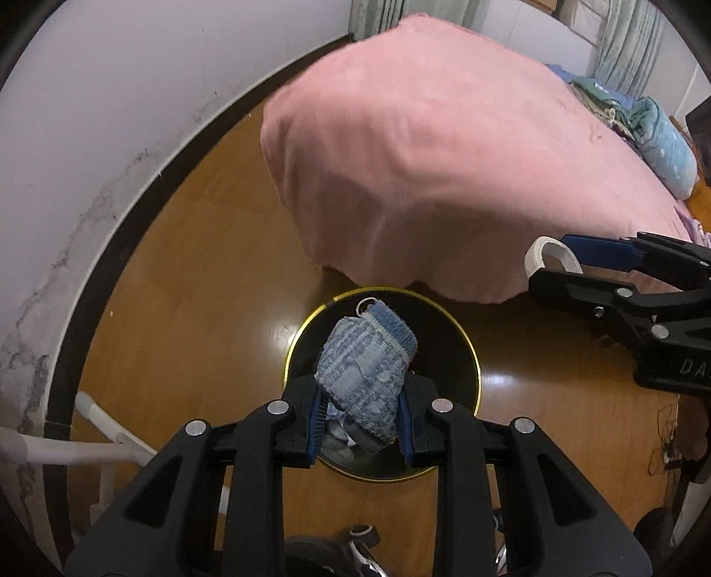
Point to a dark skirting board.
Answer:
[116,249]

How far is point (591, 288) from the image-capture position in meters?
0.080

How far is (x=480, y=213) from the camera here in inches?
10.12

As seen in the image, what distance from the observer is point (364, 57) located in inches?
13.93

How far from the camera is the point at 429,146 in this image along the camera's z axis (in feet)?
0.834

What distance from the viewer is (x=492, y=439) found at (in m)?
0.064

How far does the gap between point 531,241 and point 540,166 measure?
99 mm

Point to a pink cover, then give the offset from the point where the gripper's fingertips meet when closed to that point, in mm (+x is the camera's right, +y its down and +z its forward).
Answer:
(445,156), offset (93, -172, 121)

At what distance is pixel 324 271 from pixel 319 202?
0.995 ft

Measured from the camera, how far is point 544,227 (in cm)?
25.1

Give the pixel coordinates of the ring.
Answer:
(540, 258)

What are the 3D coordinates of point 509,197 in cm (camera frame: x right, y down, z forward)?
(16.0, -9.4, 24.3)

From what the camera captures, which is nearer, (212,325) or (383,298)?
(383,298)

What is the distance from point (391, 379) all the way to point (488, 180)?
248 millimetres

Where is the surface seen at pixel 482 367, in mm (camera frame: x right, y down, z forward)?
(278, 177, 538)

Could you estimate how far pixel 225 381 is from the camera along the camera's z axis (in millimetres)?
491

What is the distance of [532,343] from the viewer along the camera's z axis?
570 millimetres

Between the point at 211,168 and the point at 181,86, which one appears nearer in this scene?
the point at 181,86

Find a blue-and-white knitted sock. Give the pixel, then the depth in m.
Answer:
[367,373], 0.081 m

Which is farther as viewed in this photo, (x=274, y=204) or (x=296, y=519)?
(x=274, y=204)

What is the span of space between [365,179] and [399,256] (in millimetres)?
108
